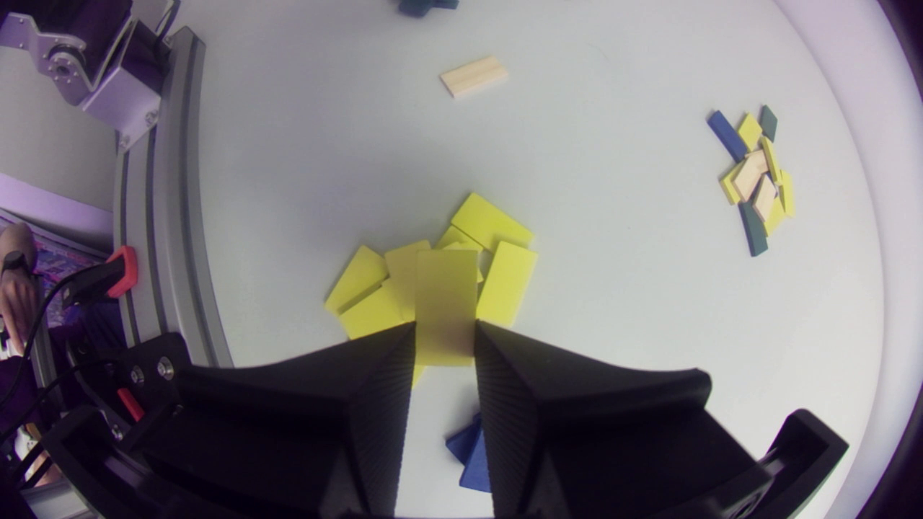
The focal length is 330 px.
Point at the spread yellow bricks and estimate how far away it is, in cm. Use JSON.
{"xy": [505, 281], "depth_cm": 16.6}
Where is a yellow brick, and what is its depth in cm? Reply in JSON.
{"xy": [445, 303], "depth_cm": 13.3}
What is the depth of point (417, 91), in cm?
19.5
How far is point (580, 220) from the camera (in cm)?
17.9
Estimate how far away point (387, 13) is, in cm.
20.8
